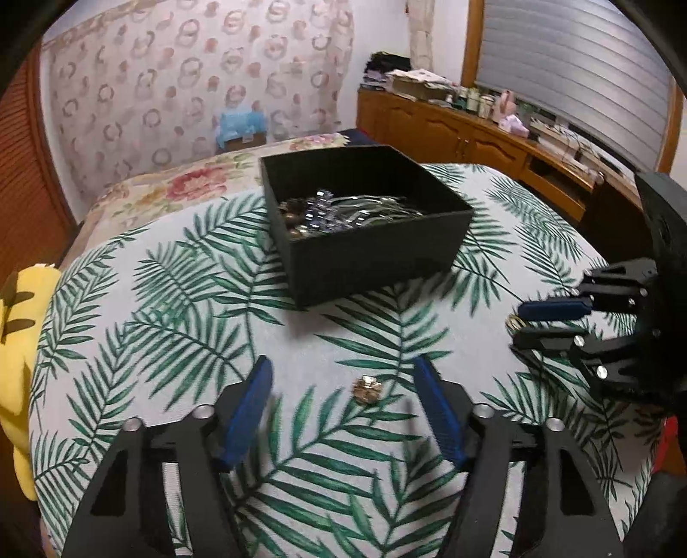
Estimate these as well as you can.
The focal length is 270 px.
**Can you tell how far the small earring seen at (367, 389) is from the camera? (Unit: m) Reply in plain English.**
Relative to the camera, the small earring seen at (367, 389) sits at a depth of 0.134 m.

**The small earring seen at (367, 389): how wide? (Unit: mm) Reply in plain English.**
The width across the small earring seen at (367, 389) works out to 15 mm.

